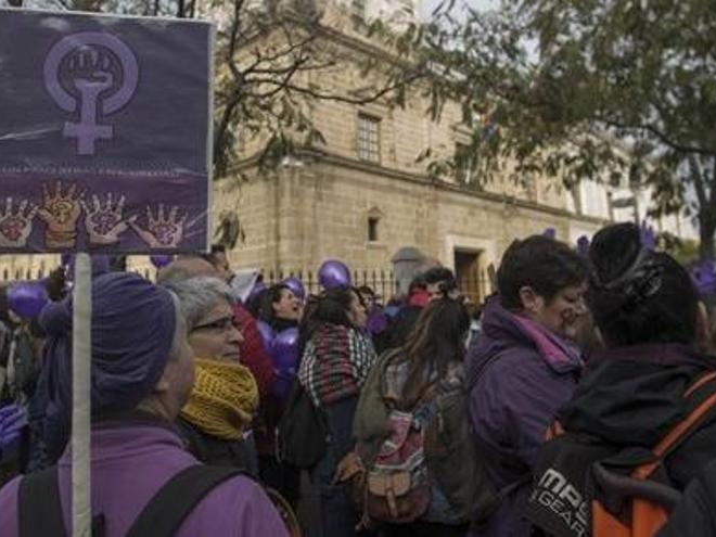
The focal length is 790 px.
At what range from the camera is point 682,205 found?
9.72 meters

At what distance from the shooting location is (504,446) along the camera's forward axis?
2.62m

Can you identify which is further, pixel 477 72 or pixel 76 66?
pixel 477 72

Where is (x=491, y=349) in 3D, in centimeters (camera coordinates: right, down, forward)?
(48, 29, 283)

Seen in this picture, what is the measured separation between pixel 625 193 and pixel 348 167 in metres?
21.1

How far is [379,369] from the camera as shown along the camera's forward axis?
379 cm

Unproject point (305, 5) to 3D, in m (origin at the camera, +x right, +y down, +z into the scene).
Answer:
(-0.84, -4.16, 12.51)

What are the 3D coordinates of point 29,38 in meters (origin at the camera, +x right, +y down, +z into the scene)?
(-0.87, -0.61, 2.06)

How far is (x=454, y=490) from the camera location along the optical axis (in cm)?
333

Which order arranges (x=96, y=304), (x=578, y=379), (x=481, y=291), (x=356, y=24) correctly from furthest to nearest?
(x=481, y=291)
(x=356, y=24)
(x=578, y=379)
(x=96, y=304)

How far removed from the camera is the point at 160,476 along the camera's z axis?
5.16 ft

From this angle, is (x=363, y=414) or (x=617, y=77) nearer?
(x=363, y=414)

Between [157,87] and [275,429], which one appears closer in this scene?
[157,87]

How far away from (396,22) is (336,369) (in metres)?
8.54

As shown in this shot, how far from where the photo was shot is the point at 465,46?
9788 mm

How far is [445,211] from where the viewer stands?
3003cm

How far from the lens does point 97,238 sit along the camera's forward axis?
6.78ft

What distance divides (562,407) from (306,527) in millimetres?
4763

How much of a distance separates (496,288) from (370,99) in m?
9.90

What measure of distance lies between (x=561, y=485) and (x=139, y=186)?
133 cm

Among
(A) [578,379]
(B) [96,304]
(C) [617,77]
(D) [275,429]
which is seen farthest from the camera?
(C) [617,77]

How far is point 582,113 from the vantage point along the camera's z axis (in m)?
8.82

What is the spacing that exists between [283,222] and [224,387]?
21.6 meters
